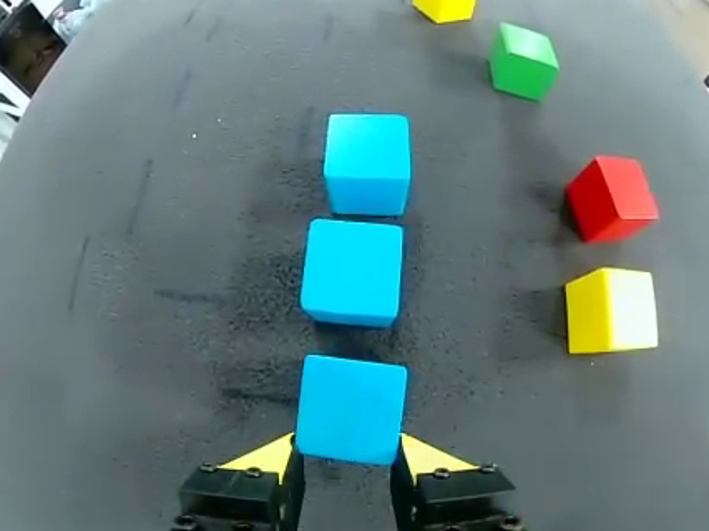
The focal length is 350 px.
Prompt: depth of the surface at (432, 126)
In mm, please.
Response: ~160mm

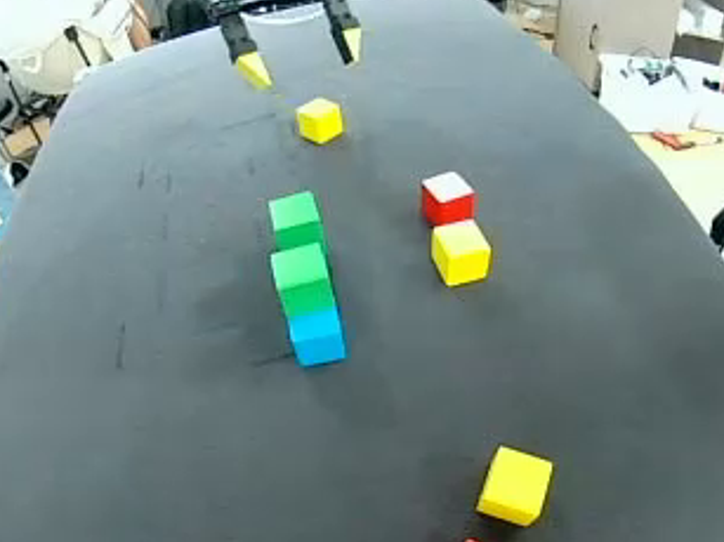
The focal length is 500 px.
Prompt: depth of the surface at (486, 302)
In mm, please.
Response: ~335mm

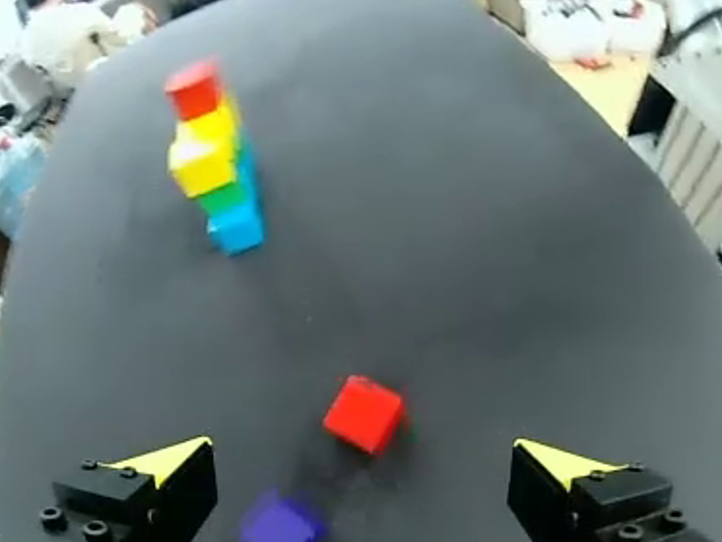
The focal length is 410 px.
Prompt: depth of the surface at (82, 237)
In mm, please.
Response: ~360mm

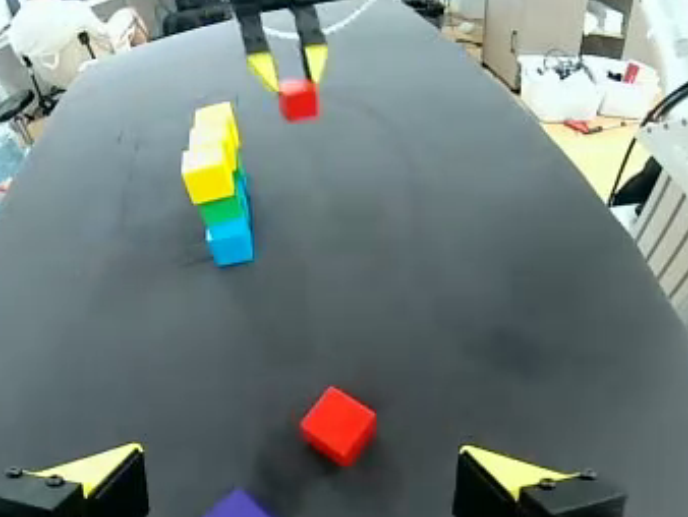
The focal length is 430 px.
Prompt: depth of the surface at (361, 444)
In mm, please.
Response: ~225mm

